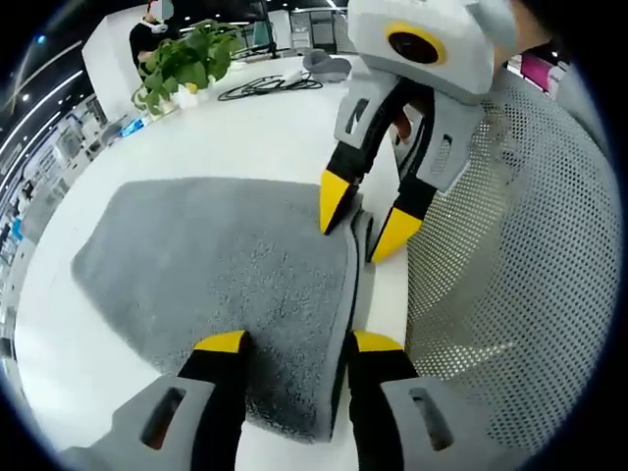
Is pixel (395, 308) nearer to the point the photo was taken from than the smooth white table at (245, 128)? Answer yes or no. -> yes
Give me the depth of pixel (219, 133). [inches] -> 12.4 inches
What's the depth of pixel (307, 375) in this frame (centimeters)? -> 9.7 centimeters
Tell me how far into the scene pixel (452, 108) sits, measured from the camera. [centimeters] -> 8.0 centimeters
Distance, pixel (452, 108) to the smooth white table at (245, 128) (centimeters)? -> 32.2 centimeters
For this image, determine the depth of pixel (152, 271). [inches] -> 5.6 inches
